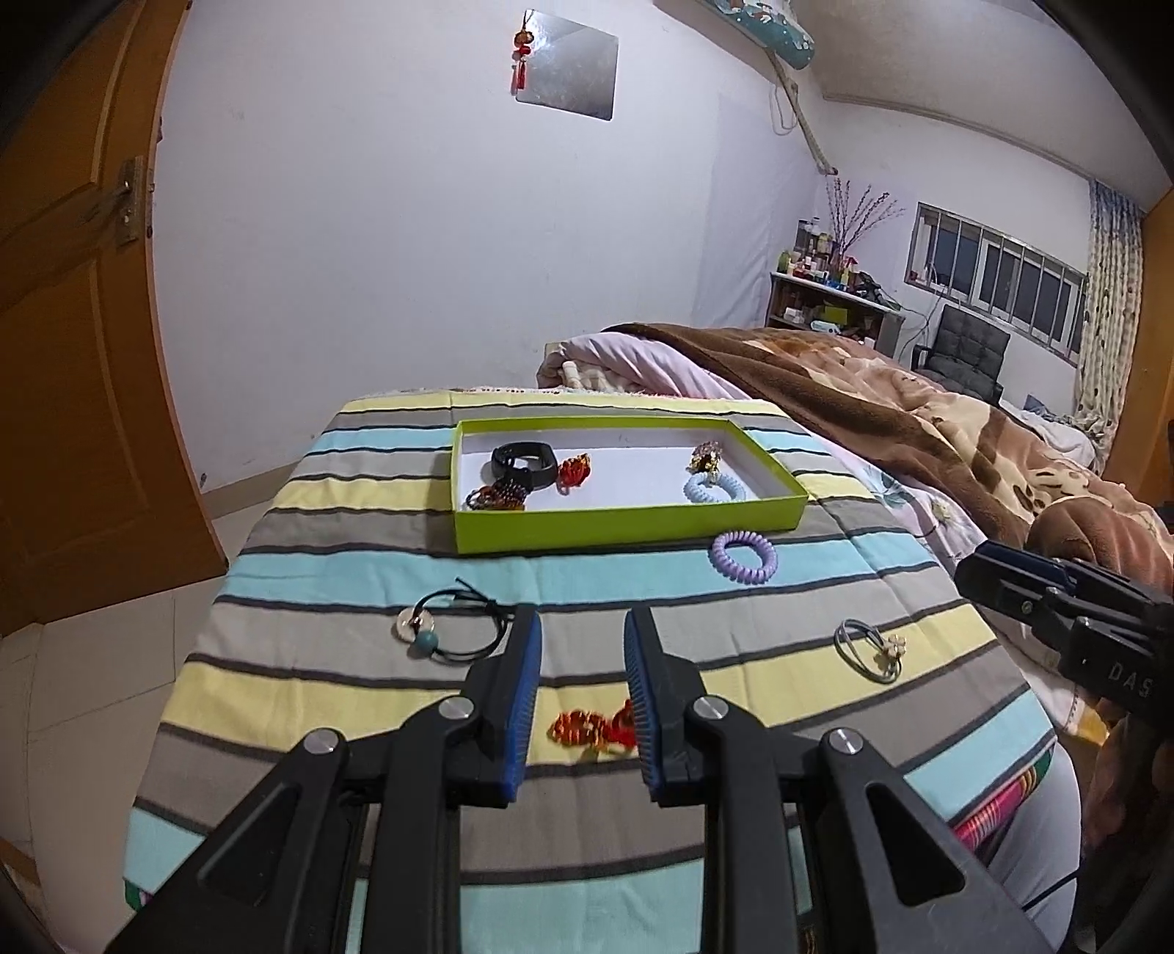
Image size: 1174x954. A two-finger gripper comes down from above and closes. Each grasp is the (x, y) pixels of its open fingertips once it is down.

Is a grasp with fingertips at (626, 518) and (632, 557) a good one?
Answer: Yes

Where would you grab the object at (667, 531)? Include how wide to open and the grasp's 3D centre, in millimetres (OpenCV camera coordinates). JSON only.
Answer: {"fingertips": [[674, 495], [745, 484]], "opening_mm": 82, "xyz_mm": [117, -13, 386]}

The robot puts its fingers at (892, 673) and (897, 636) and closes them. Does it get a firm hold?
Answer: Yes

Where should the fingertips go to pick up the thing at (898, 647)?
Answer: [[860, 627], [919, 674]]

